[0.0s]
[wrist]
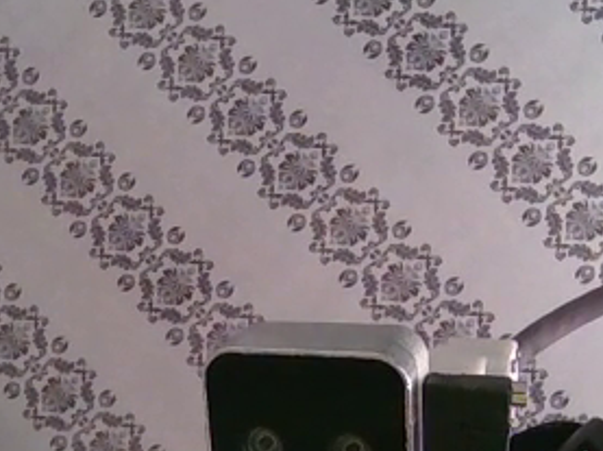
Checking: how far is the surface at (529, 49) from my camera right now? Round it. About 0.69 metres from the camera.
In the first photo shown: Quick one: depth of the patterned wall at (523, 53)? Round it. About 0.69 metres.
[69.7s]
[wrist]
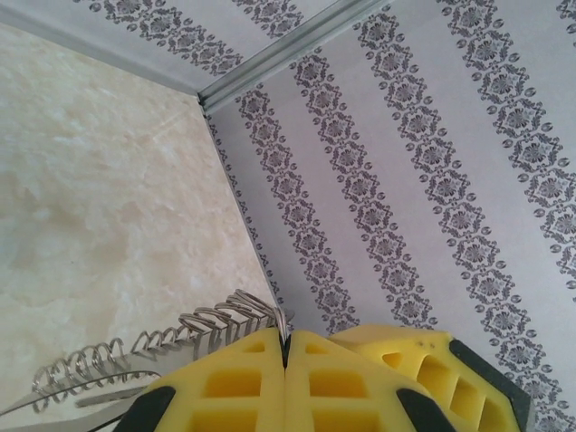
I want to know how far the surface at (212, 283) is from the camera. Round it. Approximately 0.50 metres.
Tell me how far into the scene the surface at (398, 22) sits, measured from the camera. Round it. Estimated at 0.62 metres.
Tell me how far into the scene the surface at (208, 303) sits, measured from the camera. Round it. Somewhere near 0.48 metres.
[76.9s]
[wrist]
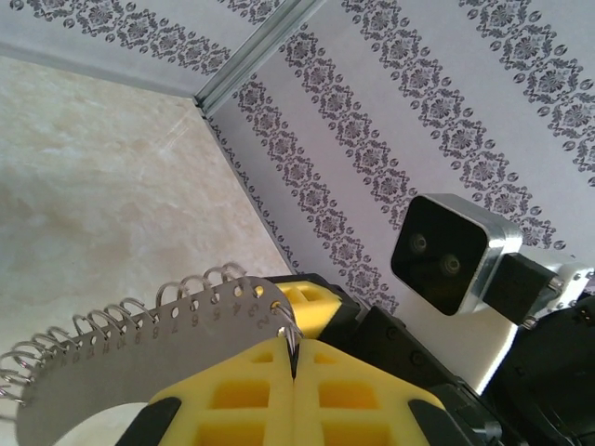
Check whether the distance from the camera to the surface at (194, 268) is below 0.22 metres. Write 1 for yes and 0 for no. 0
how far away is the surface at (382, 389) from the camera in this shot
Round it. Close to 0.07 metres.
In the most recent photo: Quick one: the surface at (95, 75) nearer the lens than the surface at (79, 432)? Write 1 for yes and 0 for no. 0
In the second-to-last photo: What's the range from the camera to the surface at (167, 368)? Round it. It's roughly 0.38 metres from the lens.
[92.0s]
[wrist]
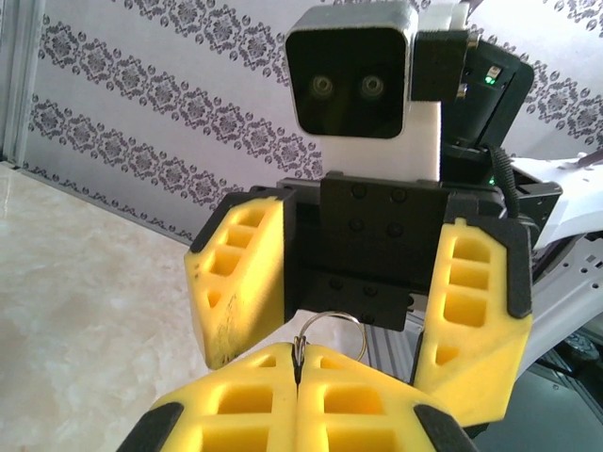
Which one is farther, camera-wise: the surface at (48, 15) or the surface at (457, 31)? The surface at (48, 15) is farther.
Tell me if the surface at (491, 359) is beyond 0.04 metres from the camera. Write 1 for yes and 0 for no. 1
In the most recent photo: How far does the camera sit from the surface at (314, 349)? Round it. Somewhere near 0.09 metres.
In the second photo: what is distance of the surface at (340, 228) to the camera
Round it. The surface at (340, 228) sits about 0.68 metres away.
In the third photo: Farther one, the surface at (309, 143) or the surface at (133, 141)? The surface at (309, 143) lies farther out.
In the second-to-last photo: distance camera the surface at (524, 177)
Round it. 0.54 metres.
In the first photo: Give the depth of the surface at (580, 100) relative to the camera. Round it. Looks like 0.69 metres.
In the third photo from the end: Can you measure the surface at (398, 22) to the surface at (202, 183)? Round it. That's roughly 0.44 metres.
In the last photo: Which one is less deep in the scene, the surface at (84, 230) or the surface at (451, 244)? The surface at (451, 244) is the nearer one.
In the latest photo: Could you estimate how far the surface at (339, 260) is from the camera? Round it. Around 0.17 metres.
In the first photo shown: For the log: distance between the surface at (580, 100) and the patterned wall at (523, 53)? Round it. Somewhere around 0.06 metres.
